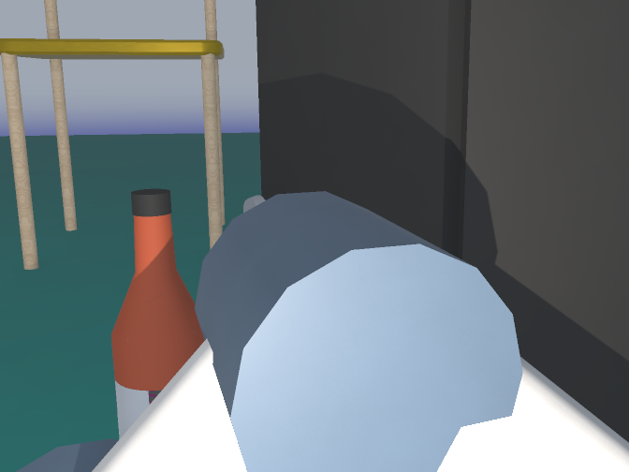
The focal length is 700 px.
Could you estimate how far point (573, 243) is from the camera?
1.466ft

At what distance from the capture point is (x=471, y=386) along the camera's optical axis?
25.7cm

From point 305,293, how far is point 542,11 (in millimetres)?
274

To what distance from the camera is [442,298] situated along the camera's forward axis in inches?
9.68

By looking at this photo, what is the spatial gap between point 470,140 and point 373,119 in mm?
79

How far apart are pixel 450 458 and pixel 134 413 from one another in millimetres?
366

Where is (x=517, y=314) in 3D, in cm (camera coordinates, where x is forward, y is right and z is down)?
(45.4, 13.2, 5.1)

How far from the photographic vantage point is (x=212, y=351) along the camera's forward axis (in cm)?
28.3

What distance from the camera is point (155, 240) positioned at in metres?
0.556

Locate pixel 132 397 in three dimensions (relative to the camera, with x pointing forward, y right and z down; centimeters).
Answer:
(56.3, -14.3, 12.7)

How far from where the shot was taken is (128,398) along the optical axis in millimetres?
566

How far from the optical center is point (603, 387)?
18.60 inches

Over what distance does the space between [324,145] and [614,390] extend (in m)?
0.270

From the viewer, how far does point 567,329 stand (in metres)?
0.460

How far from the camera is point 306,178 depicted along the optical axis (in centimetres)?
55.4

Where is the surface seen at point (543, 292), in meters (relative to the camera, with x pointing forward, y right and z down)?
(0.452, 0.149, 0.037)
